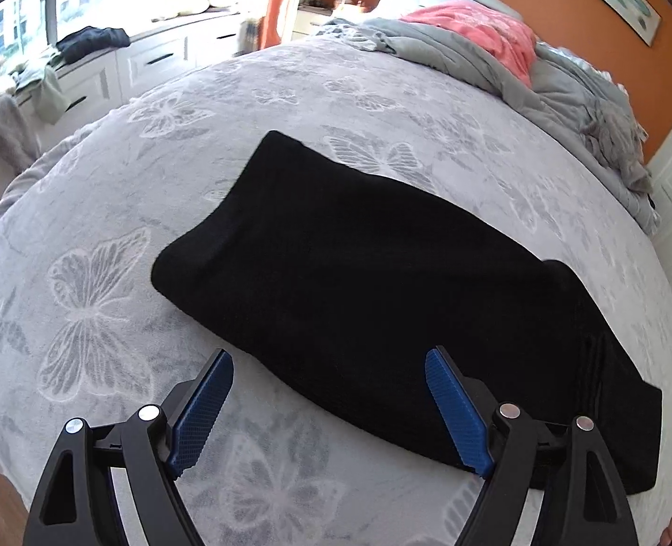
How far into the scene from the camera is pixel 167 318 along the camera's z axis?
0.531 ft

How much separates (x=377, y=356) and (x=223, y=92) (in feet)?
1.25

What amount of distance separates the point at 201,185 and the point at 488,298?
0.853 ft

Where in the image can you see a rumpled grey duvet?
(564,97)

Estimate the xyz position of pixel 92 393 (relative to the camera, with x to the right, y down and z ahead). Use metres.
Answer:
(-0.150, 0.074, 0.121)

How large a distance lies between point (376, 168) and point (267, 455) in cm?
27.8

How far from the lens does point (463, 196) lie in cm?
31.5

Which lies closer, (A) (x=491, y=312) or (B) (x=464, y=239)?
(A) (x=491, y=312)

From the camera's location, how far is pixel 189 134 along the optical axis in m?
0.26

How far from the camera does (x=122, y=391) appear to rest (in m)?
0.13

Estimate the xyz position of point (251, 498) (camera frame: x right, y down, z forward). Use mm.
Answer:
(-46, 123, 120)

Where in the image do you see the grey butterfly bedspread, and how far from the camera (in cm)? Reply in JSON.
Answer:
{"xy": [93, 290], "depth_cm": 15.4}

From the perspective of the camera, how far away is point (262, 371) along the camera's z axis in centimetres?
16.2

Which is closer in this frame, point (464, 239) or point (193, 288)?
point (193, 288)

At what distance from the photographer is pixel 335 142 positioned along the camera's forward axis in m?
0.30

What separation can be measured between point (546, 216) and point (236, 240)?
45.4 cm

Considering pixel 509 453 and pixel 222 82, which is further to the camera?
pixel 222 82

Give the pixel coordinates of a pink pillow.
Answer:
(484, 36)

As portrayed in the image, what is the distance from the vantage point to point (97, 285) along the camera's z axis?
15.6 centimetres

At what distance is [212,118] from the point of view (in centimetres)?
28.3
